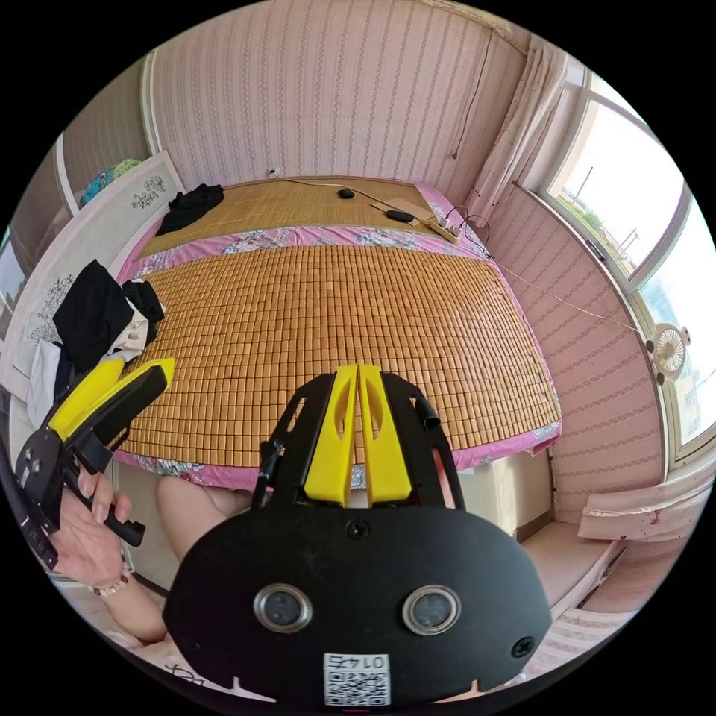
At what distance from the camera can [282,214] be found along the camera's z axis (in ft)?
3.266

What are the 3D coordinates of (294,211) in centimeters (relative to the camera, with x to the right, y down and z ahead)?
(-39.4, -92.3, 101.7)

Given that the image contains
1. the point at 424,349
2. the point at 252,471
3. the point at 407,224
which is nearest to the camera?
the point at 252,471

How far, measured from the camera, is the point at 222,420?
0.532 m

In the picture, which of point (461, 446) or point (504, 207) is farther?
point (504, 207)

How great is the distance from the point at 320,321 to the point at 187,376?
501mm

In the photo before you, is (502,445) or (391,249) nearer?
(502,445)

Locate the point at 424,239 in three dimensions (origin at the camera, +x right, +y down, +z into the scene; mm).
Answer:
(355, -714, 1021)

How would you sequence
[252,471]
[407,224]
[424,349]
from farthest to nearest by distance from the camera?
[407,224], [424,349], [252,471]

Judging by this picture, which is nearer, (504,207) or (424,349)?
(424,349)

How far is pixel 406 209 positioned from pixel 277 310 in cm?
111.6

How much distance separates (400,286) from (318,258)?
1.241 ft

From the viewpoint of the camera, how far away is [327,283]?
0.790 metres

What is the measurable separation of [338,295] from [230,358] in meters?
0.445

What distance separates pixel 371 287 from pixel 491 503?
4.903 feet

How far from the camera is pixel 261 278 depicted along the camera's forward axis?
2.528 feet

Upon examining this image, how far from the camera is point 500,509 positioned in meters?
1.039

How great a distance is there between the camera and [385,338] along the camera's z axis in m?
0.711

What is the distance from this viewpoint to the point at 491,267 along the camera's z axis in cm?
101.3

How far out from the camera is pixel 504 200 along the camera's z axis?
1.211m

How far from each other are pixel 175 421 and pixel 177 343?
11.77 inches

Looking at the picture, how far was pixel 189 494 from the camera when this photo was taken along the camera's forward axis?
427 millimetres

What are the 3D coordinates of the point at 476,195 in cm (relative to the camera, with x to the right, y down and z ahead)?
(102.8, -150.8, 131.5)
